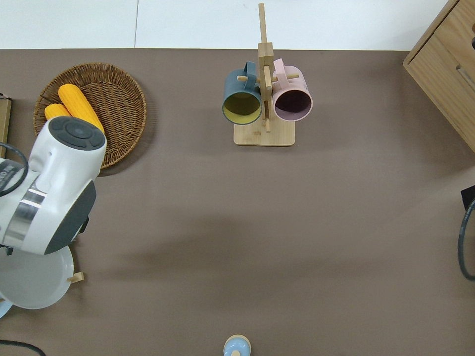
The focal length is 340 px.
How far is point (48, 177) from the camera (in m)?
0.41
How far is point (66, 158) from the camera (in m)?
0.42
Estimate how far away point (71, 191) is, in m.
0.43
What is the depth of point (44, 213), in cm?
40.0
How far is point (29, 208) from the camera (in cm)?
39.3
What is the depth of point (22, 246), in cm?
40.5
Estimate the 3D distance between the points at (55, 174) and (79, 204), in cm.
4.6
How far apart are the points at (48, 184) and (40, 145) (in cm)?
5.8
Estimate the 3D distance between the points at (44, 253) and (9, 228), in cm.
5.0
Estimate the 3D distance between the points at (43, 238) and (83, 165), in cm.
9.8
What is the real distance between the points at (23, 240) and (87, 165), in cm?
11.0
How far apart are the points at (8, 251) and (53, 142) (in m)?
0.33
